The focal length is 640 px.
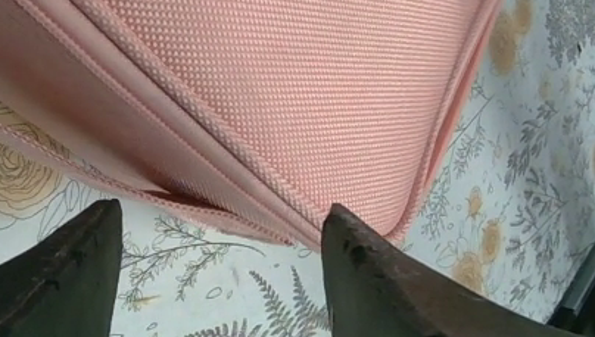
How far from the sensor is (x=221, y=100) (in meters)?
0.14

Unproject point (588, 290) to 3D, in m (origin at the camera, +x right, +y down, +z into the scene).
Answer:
(0.257, 0.108, 0.600)

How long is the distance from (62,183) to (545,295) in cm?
44.0

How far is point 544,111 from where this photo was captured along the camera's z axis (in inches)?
20.69

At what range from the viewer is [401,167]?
0.645 ft

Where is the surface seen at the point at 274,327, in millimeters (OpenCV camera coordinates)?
(-12, 76, 309)

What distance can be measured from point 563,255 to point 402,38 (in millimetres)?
439

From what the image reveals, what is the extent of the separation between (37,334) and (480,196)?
1.337 feet

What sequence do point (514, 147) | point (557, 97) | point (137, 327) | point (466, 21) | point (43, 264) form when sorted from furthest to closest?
point (557, 97), point (514, 147), point (137, 327), point (466, 21), point (43, 264)

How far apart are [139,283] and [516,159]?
0.34 meters

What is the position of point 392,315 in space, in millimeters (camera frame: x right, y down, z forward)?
(12, 19, 85)

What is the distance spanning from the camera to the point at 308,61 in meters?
0.16

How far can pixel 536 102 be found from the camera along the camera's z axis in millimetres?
516

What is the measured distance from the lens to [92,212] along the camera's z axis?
0.13 m

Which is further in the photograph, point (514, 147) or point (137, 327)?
point (514, 147)

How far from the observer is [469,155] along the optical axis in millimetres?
441

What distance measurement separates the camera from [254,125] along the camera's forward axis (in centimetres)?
14.6

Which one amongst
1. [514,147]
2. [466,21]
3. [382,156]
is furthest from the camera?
[514,147]

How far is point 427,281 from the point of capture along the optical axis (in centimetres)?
10.0

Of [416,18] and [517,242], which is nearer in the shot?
[416,18]

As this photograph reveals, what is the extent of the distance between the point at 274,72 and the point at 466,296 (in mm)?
74

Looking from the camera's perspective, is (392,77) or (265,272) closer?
(392,77)

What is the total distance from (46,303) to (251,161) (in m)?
0.07
